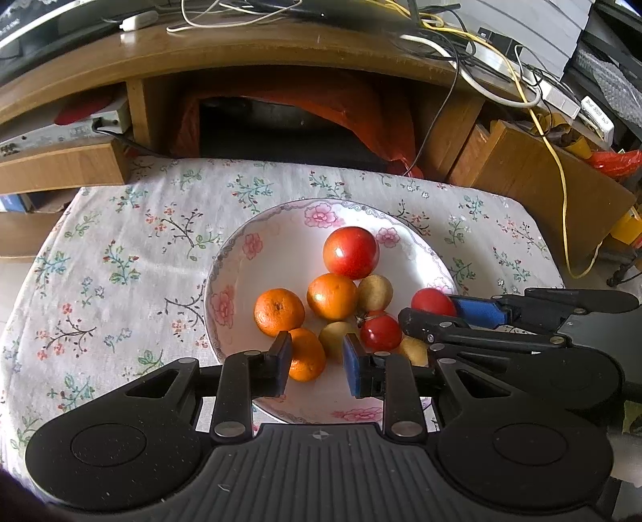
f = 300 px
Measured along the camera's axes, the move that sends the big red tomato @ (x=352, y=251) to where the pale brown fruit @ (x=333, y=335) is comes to 1 cm left, 6 cm down and 2 cm back.
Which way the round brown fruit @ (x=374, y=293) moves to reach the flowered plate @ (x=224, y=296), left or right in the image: left.
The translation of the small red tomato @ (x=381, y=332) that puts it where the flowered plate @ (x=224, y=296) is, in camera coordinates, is 11 cm left, 2 cm up and 0 cm forward.
